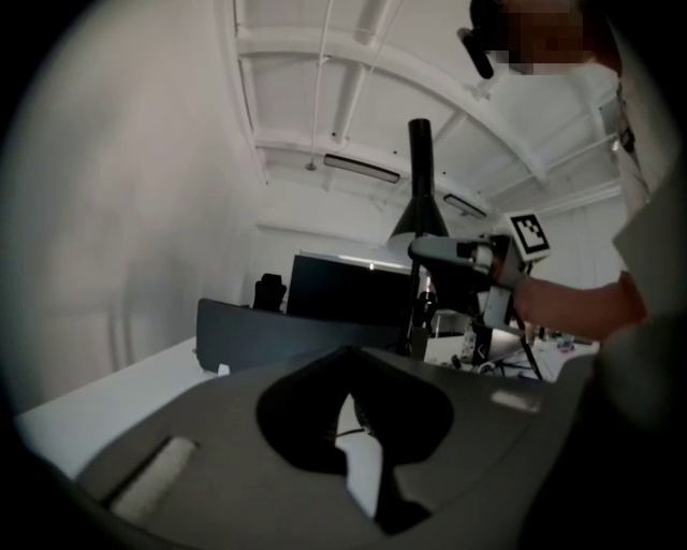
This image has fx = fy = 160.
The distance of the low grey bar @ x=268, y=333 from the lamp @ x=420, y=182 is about 1.8ft.
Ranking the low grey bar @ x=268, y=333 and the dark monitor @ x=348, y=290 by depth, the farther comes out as the dark monitor.
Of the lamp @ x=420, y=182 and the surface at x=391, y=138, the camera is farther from the surface at x=391, y=138.
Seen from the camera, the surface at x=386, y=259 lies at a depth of 12.5ft.
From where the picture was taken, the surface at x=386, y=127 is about 6.5ft away.
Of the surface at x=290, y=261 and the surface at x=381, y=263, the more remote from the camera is the surface at x=381, y=263.
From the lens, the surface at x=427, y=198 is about 0.9ft away.
